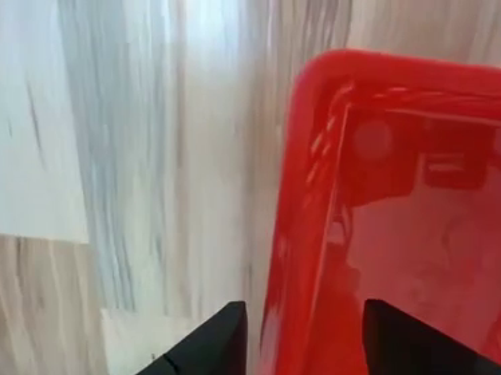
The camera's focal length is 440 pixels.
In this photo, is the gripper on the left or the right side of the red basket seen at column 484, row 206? left
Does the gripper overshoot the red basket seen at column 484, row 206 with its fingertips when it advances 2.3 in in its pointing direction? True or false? true
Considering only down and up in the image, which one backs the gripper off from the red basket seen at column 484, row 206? down
